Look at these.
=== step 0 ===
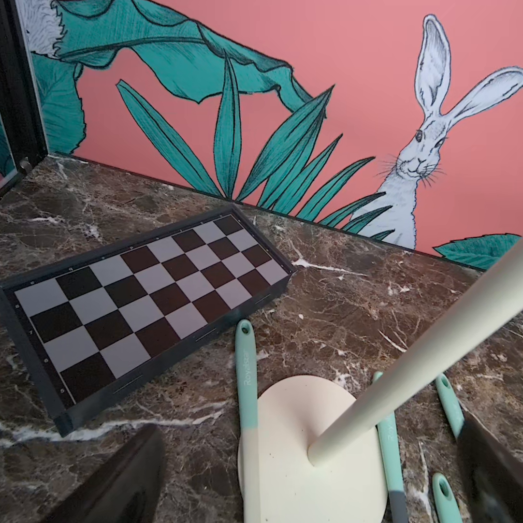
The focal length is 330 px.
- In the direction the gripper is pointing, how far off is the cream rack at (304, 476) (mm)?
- Roughly 104mm
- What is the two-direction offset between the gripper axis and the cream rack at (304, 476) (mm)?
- Left 3mm; down 191mm
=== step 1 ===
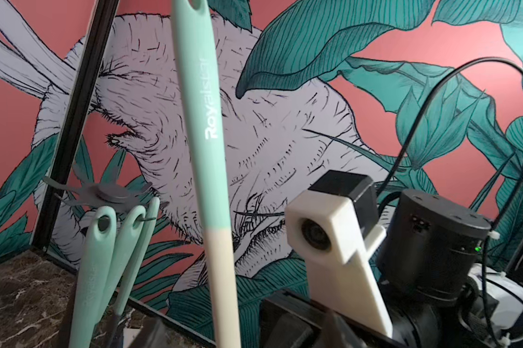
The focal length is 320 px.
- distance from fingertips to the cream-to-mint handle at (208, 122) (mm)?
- Roughly 59mm
